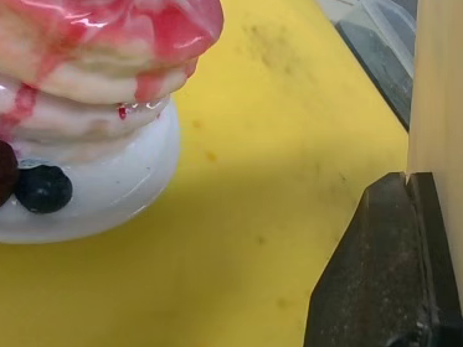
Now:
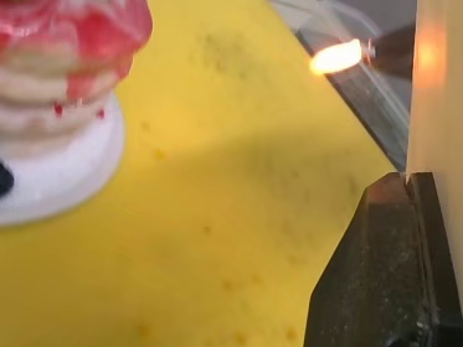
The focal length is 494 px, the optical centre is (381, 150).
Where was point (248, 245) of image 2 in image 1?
[301, 258]
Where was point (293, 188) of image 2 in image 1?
[341, 195]
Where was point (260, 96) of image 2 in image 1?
[305, 93]
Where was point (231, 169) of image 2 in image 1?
[281, 172]
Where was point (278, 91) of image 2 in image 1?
[323, 87]
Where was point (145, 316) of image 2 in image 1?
[203, 341]
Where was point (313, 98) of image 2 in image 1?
[356, 96]
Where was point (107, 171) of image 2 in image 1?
[164, 177]
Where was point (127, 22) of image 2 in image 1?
[201, 16]
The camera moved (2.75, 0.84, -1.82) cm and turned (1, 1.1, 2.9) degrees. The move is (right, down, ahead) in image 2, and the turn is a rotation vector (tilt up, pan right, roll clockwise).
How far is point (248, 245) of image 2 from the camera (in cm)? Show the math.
Same point in image 1: (301, 258)
Lens distortion: small
Corrected for the turn = (301, 258) rotated by (-1, -1.1, -2.9) degrees = (297, 272)
Parallax in x = 297 − 248 = 49 px
Pixels from centre = 297 − 381 = -84 px
Depth = (focal length × move right − pixels from centre × move ahead) ÷ parallax = (494 × 2.75 − (-84) × (-1.82)) ÷ 49 = (1358.5 − 152.88) ÷ 49 = 1205.62 ÷ 49 = 24.6 cm
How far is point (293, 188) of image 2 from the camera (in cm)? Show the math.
Same point in image 1: (341, 195)
Lens distortion: small
Corrected for the turn = (341, 195) rotated by (-1, -1.1, -2.9) degrees = (334, 206)
Parallax in x = 334 − 293 = 41 px
Pixels from centre = 334 − 381 = -47 px
Depth = (focal length × move right − pixels from centre × move ahead) ÷ parallax = (494 × 2.75 − (-47) × (-1.82)) ÷ 41 = (1358.5 − 85.54) ÷ 41 = 1272.96 ÷ 41 = 31.0 cm
